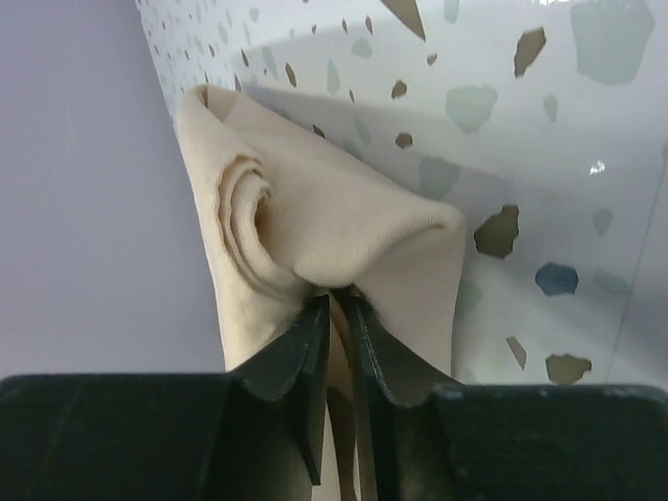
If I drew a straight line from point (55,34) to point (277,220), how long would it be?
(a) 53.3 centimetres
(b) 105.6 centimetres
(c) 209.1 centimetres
a
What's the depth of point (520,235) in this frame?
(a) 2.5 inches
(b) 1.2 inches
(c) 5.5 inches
c
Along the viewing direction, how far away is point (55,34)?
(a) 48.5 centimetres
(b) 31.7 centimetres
a
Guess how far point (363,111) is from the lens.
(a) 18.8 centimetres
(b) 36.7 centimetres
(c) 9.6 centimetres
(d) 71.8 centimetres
a
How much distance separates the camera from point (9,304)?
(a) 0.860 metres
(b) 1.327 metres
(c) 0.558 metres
c
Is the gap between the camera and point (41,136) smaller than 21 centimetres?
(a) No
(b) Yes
a
